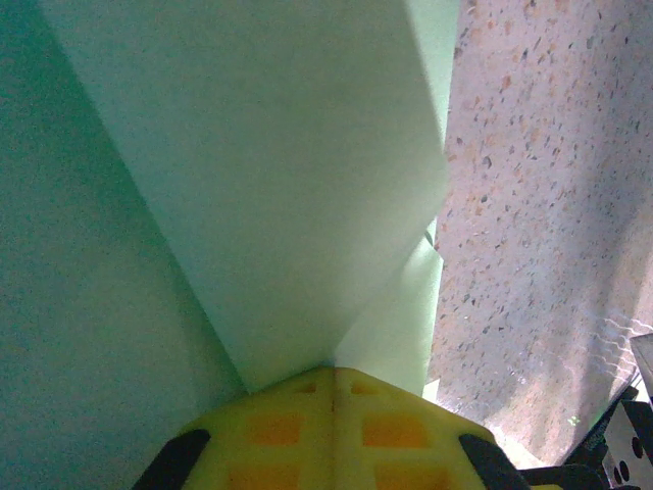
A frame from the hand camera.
Of the spot at <396, 147> and the spot at <218, 71>, which sits deeper in the scene? Answer: the spot at <396, 147>
what is the distance from camera to the spot at <506, 273> minus the distance to the spot at <247, 349> Answer: 61 mm
How much extra distance from the camera does the spot at <513, 39> have compared with the spot at <277, 147>? Answer: 31 mm
In three-dimensional space, how far apart are the spot at <332, 85> and the spot at <513, 39>? Answer: 57 mm
